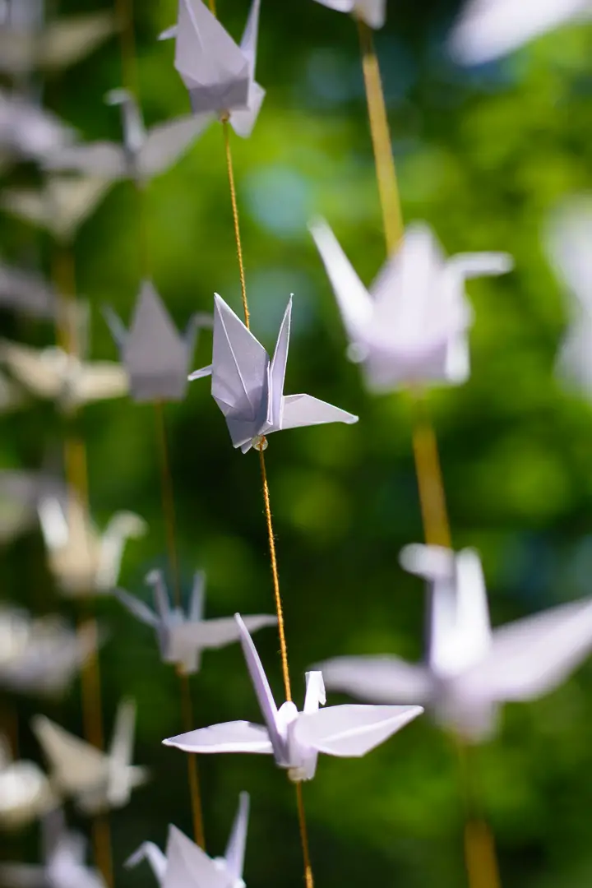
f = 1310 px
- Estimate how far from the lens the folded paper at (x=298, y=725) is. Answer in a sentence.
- The camera's distance to the folded paper at (x=298, y=725) comes out to 0.406 m.
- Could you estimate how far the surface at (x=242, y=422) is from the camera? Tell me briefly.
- The surface at (x=242, y=422) is at a depth of 0.435 m.
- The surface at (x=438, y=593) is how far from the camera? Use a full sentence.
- Looking through the camera, the surface at (x=438, y=593) is about 0.451 m away.
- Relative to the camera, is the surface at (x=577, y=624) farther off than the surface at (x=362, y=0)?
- No.
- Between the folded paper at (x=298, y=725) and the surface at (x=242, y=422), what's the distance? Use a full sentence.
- Measured in 3D, the distance from the folded paper at (x=298, y=725) to the surface at (x=242, y=422) is 0.100 m.
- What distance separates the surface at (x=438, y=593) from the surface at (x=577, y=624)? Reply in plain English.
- Straight-line distance, the surface at (x=438, y=593) to the surface at (x=577, y=624): 0.070 m.
